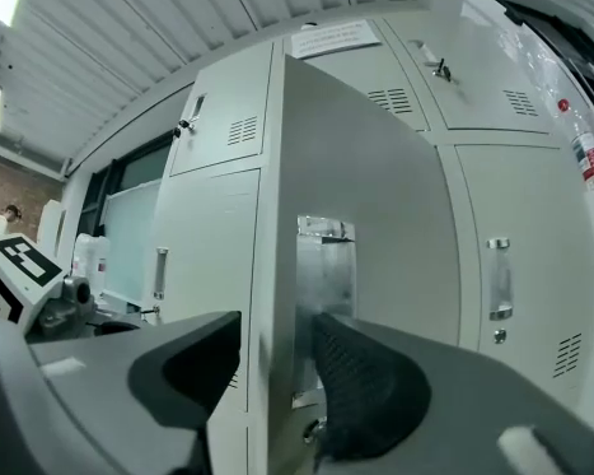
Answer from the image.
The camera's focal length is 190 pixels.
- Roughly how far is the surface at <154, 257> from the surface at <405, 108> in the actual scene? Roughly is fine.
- around 22 in
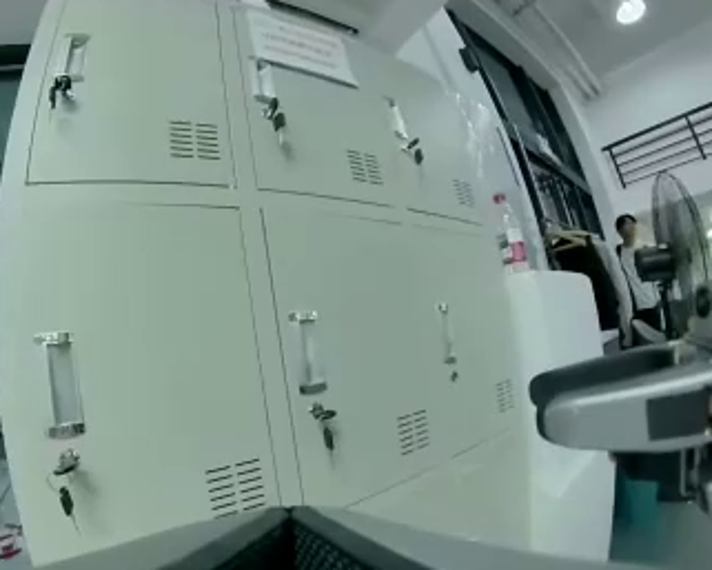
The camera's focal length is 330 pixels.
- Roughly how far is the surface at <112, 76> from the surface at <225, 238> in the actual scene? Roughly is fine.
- around 11 in
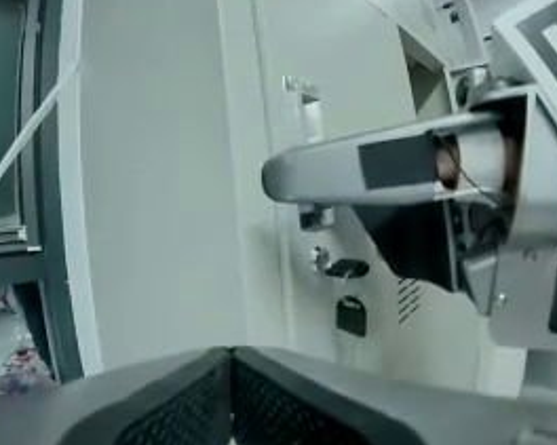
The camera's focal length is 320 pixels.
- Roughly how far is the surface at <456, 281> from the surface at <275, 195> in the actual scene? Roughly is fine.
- around 5 in
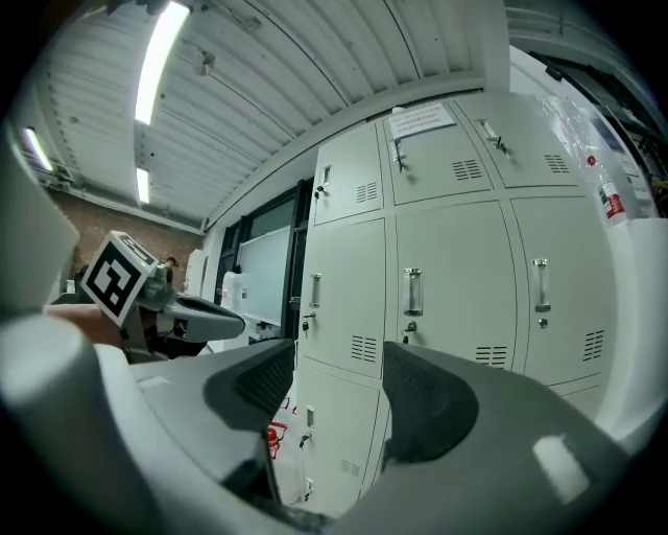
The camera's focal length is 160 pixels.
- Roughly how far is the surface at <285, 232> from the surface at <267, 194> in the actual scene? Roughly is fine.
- around 33 in
